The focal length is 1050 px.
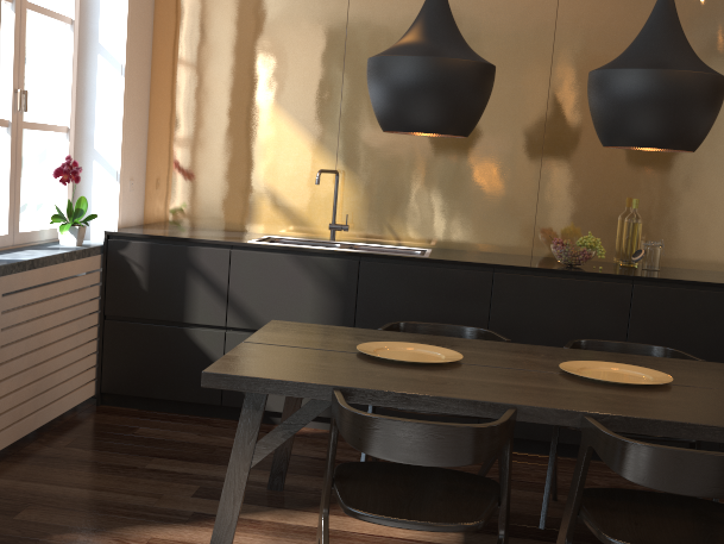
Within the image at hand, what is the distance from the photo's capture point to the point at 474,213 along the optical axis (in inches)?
222

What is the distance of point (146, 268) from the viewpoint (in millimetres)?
5126

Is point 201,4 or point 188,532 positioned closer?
point 188,532

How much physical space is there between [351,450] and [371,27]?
2246 millimetres

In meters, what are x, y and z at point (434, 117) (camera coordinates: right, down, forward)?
(0.22, -0.47, 3.28)

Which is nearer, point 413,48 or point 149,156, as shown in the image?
point 413,48

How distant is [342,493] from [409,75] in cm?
127

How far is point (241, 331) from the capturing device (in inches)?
202

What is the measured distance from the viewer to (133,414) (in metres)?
5.11

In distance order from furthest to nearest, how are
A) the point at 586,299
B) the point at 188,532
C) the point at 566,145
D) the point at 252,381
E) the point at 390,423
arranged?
the point at 566,145
the point at 586,299
the point at 188,532
the point at 252,381
the point at 390,423

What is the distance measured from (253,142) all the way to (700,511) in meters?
3.42

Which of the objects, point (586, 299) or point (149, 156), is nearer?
point (586, 299)

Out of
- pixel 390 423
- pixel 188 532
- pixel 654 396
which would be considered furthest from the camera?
pixel 188 532

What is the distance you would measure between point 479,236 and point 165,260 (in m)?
1.68

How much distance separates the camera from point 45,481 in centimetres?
398

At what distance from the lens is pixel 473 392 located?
304 centimetres

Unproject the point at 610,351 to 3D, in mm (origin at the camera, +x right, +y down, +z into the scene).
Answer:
(999, 323, 4308)

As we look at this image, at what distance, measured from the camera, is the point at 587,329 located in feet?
16.2

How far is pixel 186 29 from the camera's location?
5703mm

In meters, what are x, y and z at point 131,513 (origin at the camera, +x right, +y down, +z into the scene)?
(-0.83, 0.87, 3.72)

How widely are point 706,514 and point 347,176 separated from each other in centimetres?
313

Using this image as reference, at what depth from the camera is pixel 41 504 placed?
147 inches

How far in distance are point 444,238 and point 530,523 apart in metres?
2.01
